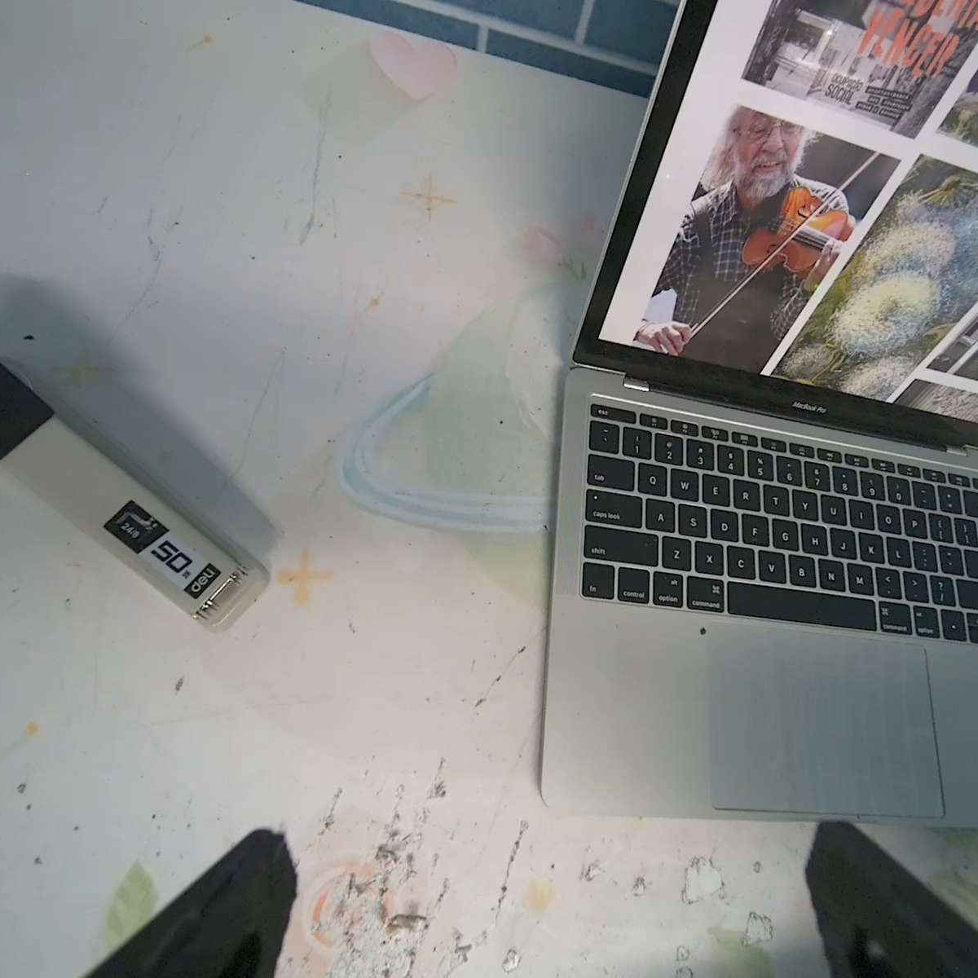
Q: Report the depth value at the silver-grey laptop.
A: 235 mm.
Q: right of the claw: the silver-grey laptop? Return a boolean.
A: True
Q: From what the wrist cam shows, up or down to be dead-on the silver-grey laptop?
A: Up.
